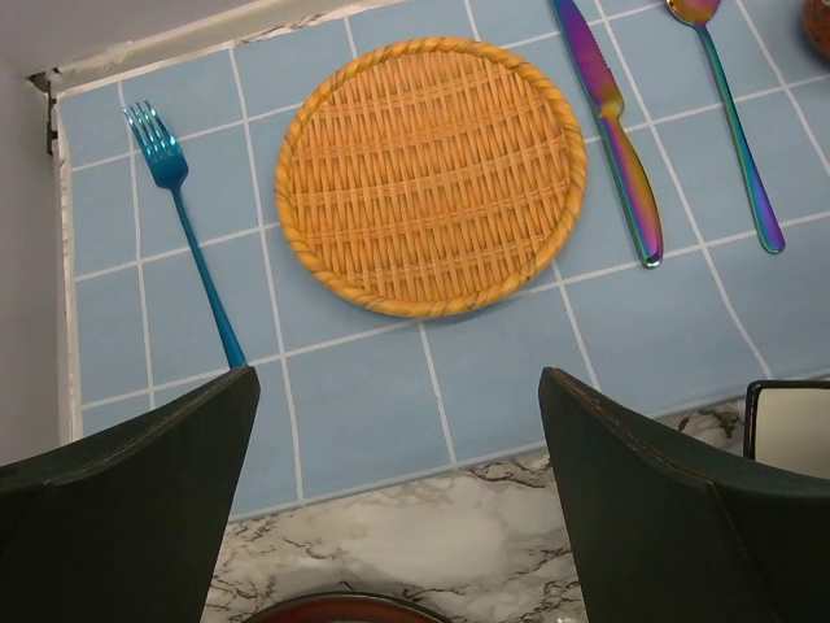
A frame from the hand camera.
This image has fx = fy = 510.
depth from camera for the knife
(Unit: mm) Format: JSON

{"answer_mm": 311}

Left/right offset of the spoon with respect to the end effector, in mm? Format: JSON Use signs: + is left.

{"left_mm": -202}

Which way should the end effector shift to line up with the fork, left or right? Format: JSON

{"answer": "left"}

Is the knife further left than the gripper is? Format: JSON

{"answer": false}

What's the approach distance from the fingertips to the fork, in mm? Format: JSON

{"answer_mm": 211}

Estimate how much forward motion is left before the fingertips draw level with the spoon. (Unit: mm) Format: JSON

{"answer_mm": 127}

